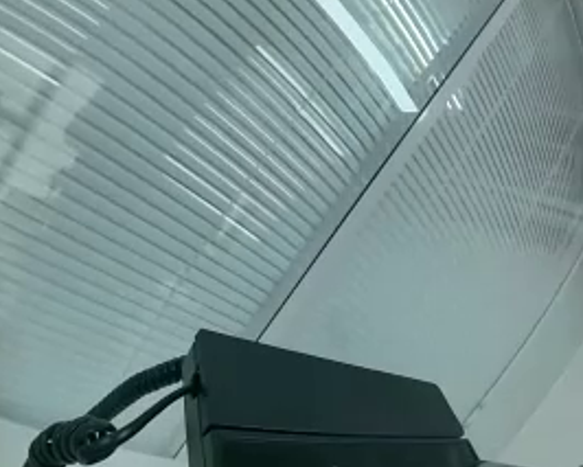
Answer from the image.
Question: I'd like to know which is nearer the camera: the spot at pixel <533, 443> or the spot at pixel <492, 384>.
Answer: The spot at pixel <492, 384>.

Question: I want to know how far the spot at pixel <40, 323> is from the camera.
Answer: 15.0 inches.

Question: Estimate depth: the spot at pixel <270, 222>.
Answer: 20.7 inches.

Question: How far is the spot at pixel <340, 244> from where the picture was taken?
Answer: 21.4 inches.

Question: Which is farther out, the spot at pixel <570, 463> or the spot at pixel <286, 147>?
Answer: The spot at pixel <570, 463>.

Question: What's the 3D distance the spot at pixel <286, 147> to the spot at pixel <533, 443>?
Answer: 92.3 inches.

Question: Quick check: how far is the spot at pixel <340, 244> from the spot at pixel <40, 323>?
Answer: 18.6 inches.

